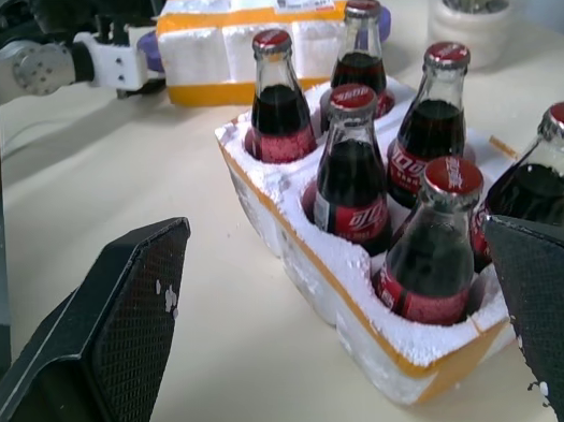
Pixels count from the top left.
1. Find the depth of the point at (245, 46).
19.7 inches
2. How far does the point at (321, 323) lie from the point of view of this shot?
13.7 inches
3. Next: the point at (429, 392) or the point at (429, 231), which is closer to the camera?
the point at (429, 231)
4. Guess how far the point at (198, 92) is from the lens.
21.2 inches
